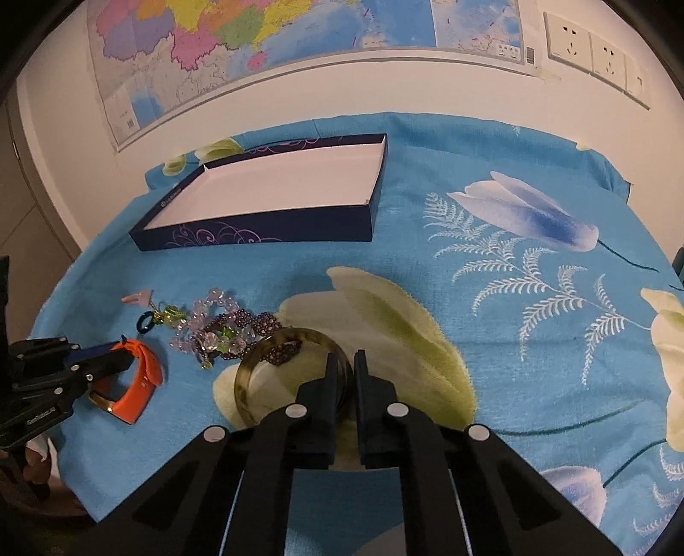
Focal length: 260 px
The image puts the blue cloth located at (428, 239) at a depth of 18.6 cm.
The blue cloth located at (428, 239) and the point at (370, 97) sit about 28.9 cm from each other.
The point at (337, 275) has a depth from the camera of 17.6 cm.
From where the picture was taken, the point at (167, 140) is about 41.2 cm away.
